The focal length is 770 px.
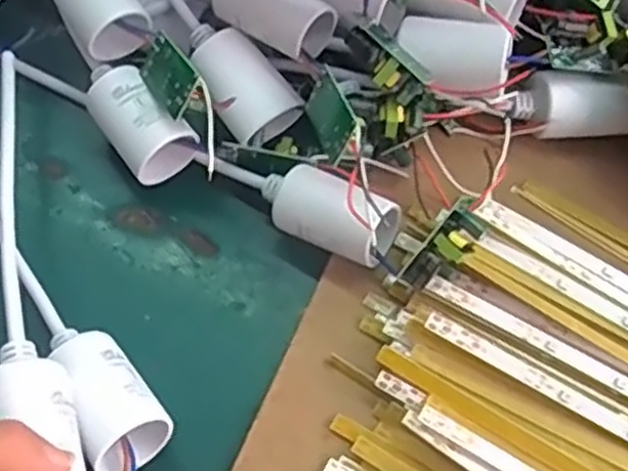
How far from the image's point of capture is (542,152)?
12.86 inches

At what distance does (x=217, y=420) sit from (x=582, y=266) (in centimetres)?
14.3

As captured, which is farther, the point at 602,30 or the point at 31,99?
the point at 31,99

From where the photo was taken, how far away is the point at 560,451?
0.26 m

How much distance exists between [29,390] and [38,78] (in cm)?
16.0

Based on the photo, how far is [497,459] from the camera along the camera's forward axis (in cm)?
25.5

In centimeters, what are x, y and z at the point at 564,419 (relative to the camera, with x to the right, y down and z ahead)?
(8.6, 6.3, 26.5)

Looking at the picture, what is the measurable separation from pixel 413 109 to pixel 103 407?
0.15 m

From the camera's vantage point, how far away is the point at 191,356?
286 mm

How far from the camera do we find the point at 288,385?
0.28 m

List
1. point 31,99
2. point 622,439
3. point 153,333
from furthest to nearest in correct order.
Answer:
point 31,99 > point 153,333 > point 622,439

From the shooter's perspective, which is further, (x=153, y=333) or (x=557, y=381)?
(x=153, y=333)

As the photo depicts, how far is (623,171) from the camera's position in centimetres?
32.8

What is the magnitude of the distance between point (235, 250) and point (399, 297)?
6.8cm

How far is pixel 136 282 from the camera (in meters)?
0.30

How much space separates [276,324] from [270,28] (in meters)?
0.11

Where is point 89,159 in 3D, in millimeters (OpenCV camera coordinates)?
(-96, -33, 329)

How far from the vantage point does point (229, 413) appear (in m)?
0.28

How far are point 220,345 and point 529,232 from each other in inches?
4.82

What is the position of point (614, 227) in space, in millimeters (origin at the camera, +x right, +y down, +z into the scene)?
(120, -3, 312)

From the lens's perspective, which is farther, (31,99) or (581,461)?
(31,99)

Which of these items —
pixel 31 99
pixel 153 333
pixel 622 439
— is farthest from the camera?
pixel 31 99

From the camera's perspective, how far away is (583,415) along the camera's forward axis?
0.26m
